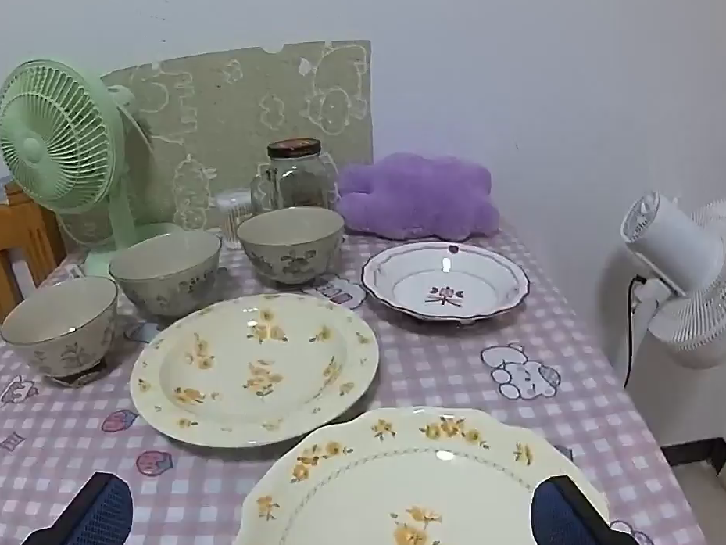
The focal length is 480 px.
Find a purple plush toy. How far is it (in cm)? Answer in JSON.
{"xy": [402, 195], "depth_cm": 62.3}
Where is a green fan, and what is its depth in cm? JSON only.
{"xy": [62, 128], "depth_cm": 44.9}
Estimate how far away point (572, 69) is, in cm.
58.9
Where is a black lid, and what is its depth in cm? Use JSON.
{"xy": [297, 145], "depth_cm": 59.2}
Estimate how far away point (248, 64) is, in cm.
61.2
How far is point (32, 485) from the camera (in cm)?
31.7
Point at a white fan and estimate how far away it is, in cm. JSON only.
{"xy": [714, 287], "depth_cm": 52.7}
